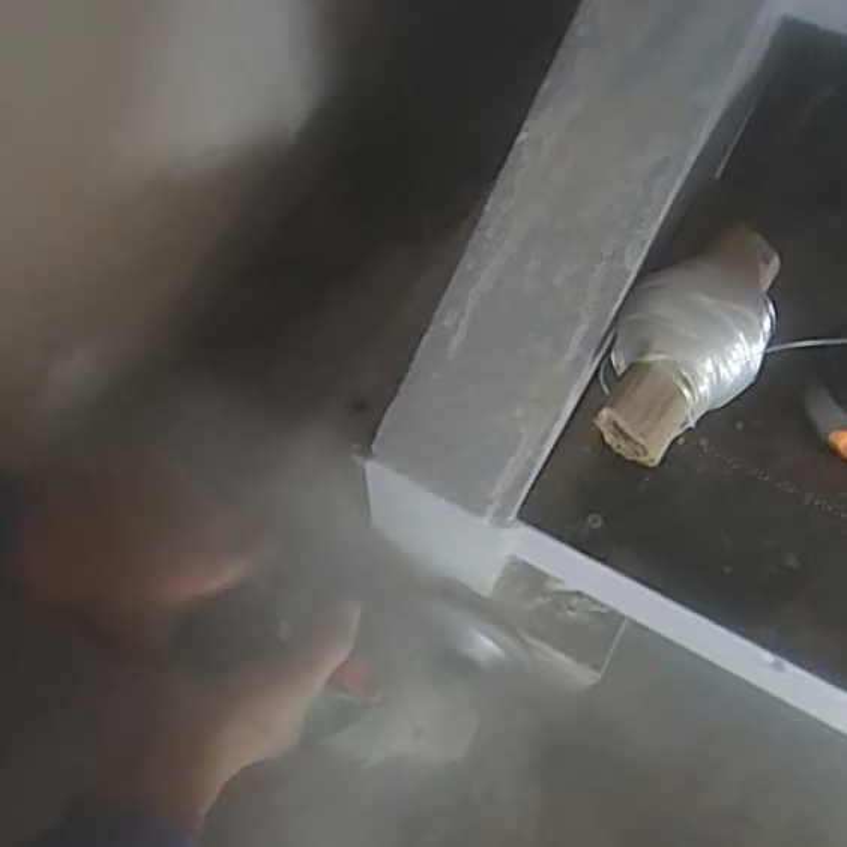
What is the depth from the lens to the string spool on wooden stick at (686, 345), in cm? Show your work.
Edge pixels: (594, 421), (780, 261)
Physical size parallel to the image plane ≈ 13.1 cm
Size in the image = √((780 − 594)² + (421 − 261)²) = 245 px
Focal length ≈ 850 px
Distance = focal length × physical size ÷ size in the image = 850 × 13.1 ÷ 245 = 45.4 cm
